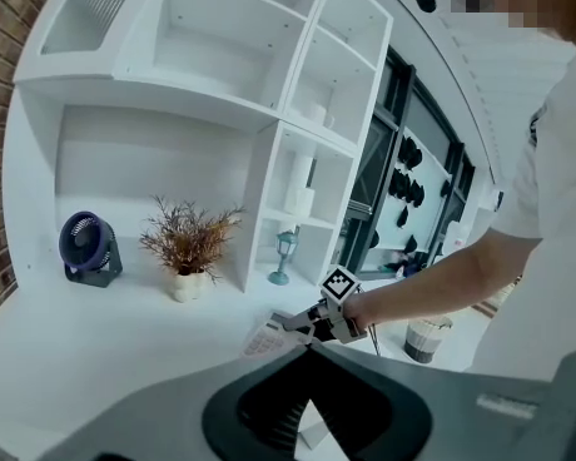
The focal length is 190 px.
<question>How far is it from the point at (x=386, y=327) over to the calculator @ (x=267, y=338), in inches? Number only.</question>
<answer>73.8</answer>
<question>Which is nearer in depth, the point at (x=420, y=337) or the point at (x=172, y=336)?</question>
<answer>point at (x=172, y=336)</answer>
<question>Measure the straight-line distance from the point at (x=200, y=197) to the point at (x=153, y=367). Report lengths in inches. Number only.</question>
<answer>22.4</answer>
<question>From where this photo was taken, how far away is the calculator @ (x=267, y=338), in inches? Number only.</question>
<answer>14.4</answer>
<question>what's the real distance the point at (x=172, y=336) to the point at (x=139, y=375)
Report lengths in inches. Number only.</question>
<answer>4.2</answer>
